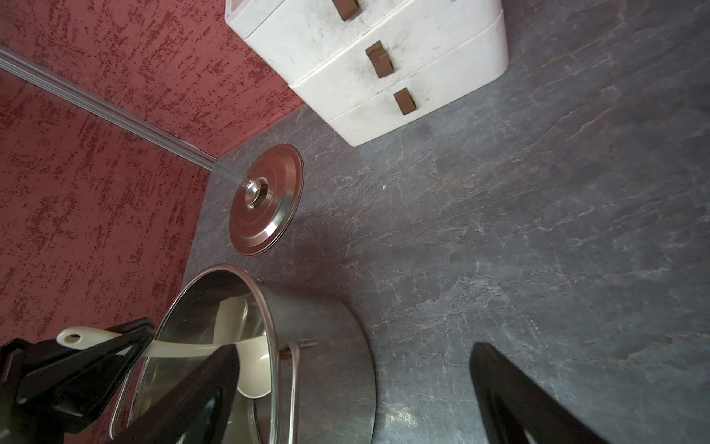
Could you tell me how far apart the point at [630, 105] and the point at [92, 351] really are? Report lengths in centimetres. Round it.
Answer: That's roughly 55 centimetres.
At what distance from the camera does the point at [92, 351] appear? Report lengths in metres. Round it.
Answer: The depth is 0.21 metres.
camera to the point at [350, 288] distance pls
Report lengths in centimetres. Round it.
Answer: The depth is 38 centimetres.
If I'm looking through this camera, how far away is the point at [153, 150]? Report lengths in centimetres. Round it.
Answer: 76 centimetres or so.
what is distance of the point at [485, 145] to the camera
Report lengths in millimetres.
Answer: Close to 325 millimetres.
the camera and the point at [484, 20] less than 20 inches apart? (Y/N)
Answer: Y.
